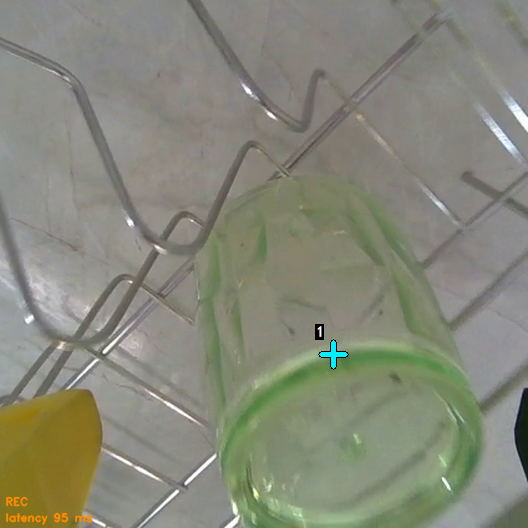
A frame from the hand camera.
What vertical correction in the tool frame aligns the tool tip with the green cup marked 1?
up 1.1 centimetres
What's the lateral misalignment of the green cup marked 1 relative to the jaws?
right 0.4 centimetres
